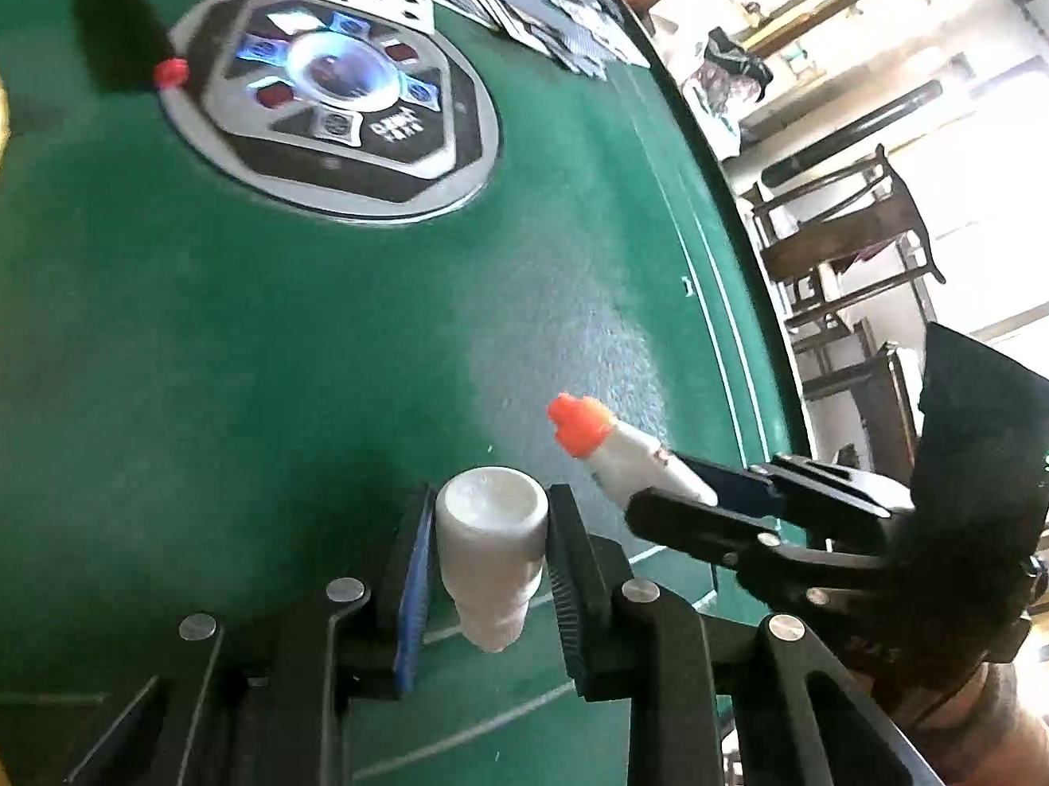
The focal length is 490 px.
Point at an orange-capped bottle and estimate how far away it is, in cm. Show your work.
Position in the image: (614, 453)
Edge pixels: (602, 489), (650, 435)
Size in the image = √((650 − 602)² + (489 − 435)²) = 72 px
Actual size ≈ 2.5 cm
Depth = focal length × actual size / size in the image = 490 × 2.5 / 72 = 17.0 cm
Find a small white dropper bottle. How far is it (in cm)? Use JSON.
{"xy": [491, 565], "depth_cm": 10.5}
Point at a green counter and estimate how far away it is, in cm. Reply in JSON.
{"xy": [256, 342], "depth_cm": 15.3}
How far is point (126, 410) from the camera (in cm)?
12.1
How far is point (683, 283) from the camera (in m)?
0.33
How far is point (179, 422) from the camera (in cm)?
13.1
